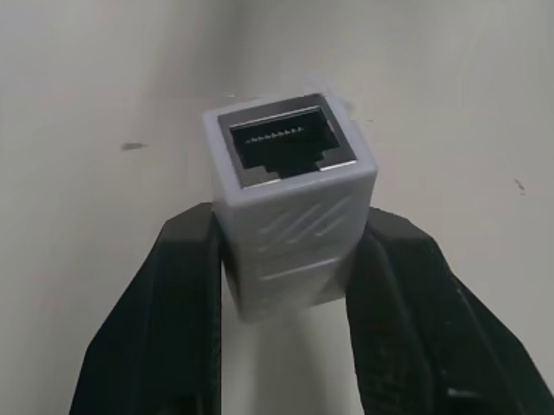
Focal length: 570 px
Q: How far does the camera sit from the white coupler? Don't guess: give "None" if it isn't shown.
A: 3 inches
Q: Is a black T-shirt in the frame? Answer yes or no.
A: no
